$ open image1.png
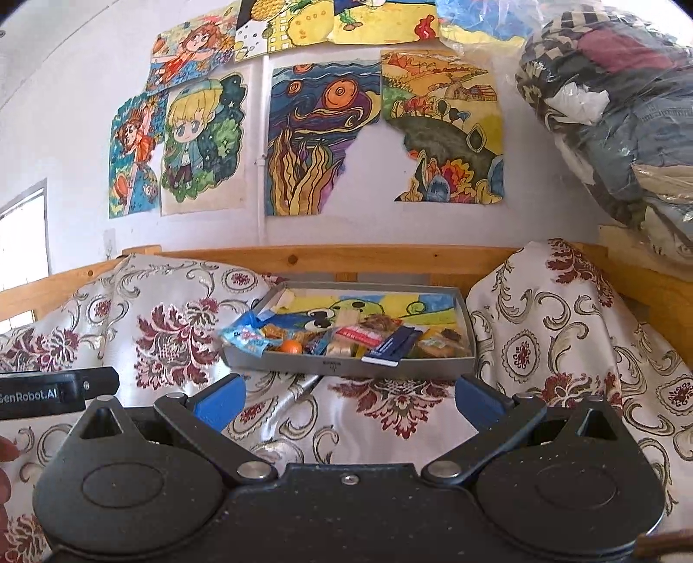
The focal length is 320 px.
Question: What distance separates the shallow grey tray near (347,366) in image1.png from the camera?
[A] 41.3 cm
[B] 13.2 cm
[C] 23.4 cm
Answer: A

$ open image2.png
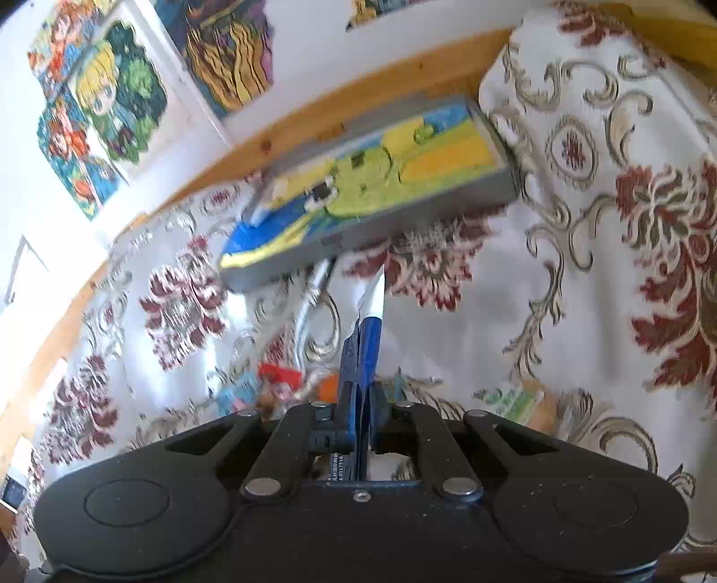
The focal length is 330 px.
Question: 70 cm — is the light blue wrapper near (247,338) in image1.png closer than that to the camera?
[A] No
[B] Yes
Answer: B

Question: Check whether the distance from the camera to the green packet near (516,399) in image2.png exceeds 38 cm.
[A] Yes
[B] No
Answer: B

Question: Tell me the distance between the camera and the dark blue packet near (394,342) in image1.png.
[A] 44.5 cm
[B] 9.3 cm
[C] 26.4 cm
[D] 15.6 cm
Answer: A

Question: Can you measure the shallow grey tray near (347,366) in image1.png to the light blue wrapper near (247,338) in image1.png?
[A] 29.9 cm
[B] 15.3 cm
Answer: B

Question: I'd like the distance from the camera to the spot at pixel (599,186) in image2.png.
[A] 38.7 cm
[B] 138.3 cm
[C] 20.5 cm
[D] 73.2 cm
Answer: C

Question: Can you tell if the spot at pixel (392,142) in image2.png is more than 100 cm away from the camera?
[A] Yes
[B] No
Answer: B

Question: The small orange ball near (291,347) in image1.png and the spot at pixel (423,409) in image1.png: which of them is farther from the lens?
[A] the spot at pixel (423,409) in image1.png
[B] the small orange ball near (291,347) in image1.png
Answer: B

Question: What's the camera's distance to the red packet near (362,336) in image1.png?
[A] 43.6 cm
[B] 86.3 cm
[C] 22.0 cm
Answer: A

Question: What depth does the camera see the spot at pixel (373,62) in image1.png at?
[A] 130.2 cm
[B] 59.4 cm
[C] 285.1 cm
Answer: B

